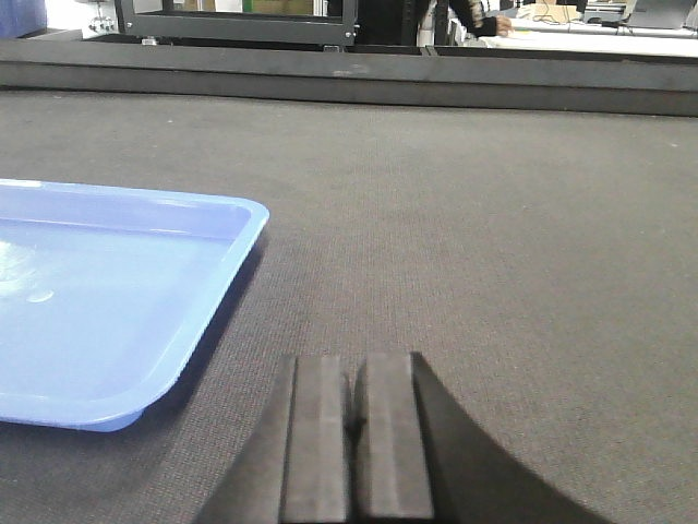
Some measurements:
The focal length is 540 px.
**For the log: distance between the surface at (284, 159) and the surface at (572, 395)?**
45.4 centimeters

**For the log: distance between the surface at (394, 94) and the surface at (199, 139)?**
34.6 centimeters

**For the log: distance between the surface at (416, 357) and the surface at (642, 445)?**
23.6 centimeters

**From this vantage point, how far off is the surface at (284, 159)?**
66.7 centimeters

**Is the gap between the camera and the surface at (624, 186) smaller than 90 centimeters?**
yes

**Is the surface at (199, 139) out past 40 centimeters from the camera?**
yes

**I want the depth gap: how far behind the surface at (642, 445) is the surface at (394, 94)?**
61.7 centimeters

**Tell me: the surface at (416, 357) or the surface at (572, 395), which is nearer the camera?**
the surface at (416, 357)

